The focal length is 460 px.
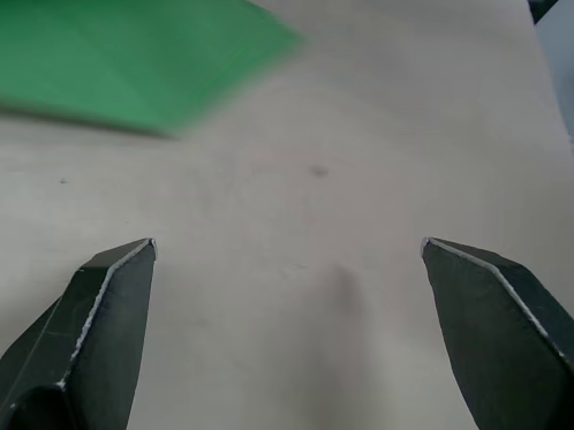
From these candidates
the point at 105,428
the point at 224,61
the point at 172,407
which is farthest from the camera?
the point at 224,61

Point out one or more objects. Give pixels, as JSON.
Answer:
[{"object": "plane", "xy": [59, 36]}]

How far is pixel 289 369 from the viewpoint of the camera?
0.351 feet

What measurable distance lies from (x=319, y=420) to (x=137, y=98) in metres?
0.101

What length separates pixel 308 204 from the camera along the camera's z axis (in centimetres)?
13.7

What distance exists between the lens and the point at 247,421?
97 mm

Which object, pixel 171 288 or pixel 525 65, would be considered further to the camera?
pixel 525 65

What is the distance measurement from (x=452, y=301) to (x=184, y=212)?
0.227 ft

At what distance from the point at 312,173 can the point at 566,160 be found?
0.122 m

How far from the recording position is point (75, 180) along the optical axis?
11.4 cm

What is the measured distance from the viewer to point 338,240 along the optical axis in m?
0.133

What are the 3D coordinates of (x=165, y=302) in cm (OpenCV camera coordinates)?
(-2.9, 2.1, 10.5)

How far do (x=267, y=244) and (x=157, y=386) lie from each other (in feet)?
0.155

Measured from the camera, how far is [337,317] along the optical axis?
119 millimetres

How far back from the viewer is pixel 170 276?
10.9cm

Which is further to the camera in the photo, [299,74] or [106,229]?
[299,74]

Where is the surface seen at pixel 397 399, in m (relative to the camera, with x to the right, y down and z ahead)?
(0.027, 0.045, 0.111)

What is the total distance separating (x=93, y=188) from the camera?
0.115m
